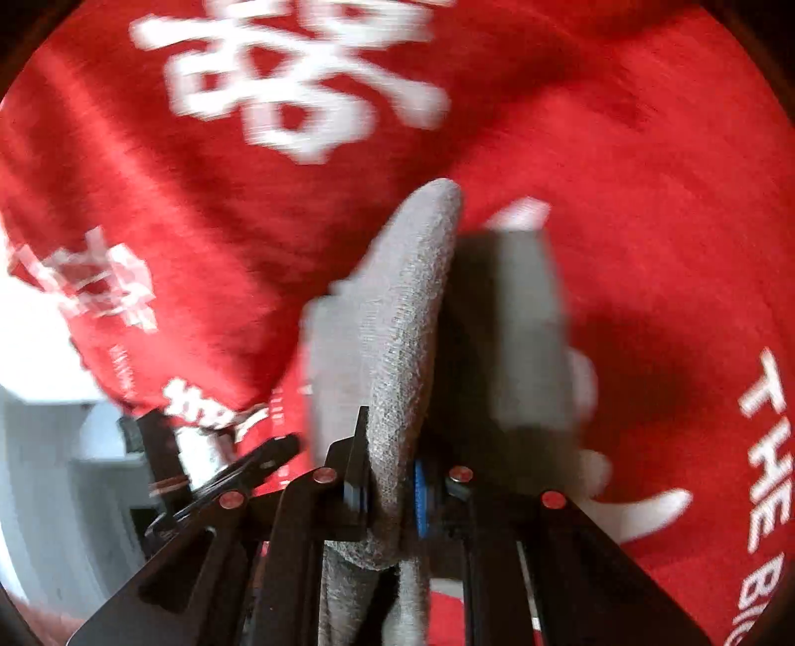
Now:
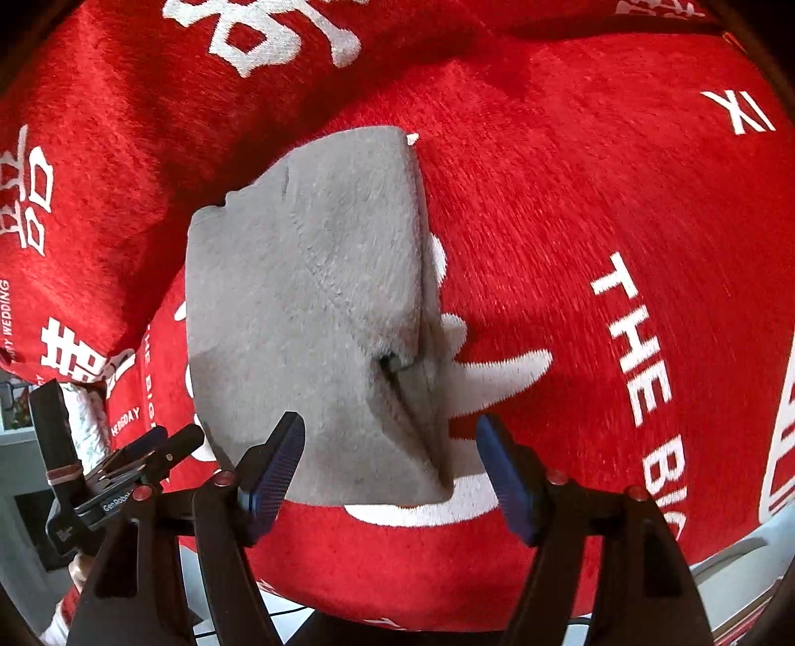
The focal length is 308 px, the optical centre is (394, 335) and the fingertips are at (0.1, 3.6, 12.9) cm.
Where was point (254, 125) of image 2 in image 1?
[346, 213]
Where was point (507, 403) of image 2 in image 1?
[638, 544]
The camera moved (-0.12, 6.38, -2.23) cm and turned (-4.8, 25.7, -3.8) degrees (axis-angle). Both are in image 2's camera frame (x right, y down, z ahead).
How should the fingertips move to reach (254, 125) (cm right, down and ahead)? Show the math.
Match in image 1: (346, 213)
Lens distortion: too large to triangulate
Depth by eye ≈ 19.9 cm
Right of the camera ≈ -12.1 cm
Down from the camera ≈ -18.2 cm
Offset = (right, down, depth) - fingertips = (-12.1, -18.2, 19.9) - (0.1, 3.6, 12.9) = (-12.2, -21.8, 7.0) cm
Between the fingers? no
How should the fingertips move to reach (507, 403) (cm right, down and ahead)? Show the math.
Match in image 1: (638, 544)
Lens distortion: too large to triangulate
Depth by eye ≈ 16.8 cm
Right of the camera ≈ 6.6 cm
Down from the camera ≈ 4.0 cm
Offset = (right, down, depth) - fingertips = (6.6, 4.0, 16.8) - (0.1, 3.6, 12.9) = (6.5, 0.4, 3.9) cm
Between the fingers? no
